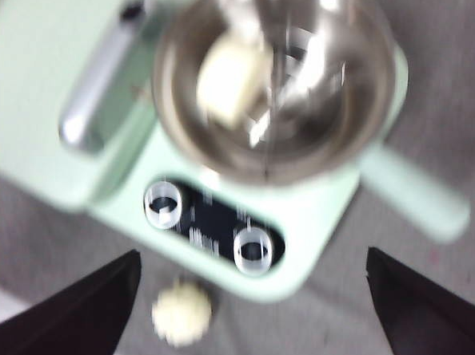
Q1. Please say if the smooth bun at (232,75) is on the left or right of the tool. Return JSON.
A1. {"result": "left"}

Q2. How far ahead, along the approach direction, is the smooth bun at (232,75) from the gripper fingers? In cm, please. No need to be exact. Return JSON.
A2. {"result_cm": 14}

